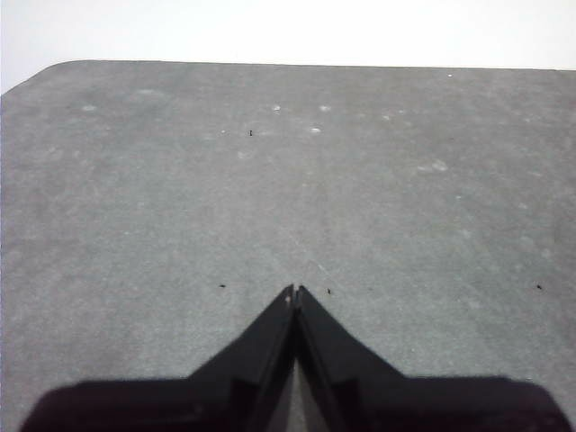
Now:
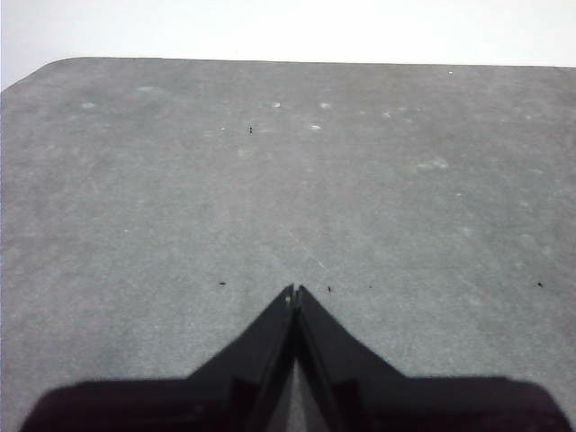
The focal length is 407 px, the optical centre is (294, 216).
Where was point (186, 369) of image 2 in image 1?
[186, 371]
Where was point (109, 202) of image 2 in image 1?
[109, 204]
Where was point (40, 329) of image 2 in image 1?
[40, 332]
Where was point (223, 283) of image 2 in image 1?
[223, 286]
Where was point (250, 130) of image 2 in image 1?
[250, 132]
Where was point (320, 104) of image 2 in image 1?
[320, 107]
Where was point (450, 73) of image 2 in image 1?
[449, 76]
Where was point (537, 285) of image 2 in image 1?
[537, 288]
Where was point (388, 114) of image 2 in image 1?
[387, 117]
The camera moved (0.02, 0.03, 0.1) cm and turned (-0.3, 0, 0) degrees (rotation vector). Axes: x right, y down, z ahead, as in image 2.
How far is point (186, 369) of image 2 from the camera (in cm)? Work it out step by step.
Same point in image 1: (186, 371)
Lens distortion: small
Without the rotation = (186, 371) rotated by (0.3, 0, 0) degrees = (186, 369)
Parallax in x = 186 − 186 = 0 px, too small to triangulate
Estimated depth ≈ 22.5 cm
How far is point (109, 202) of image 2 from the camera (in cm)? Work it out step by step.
Same point in image 1: (109, 204)
Lens distortion: small
Without the rotation = (109, 204) rotated by (0.3, 0, 0) degrees = (109, 202)
Parallax in x = 109 − 109 = 0 px, too small to triangulate
Estimated depth ≈ 35.2 cm
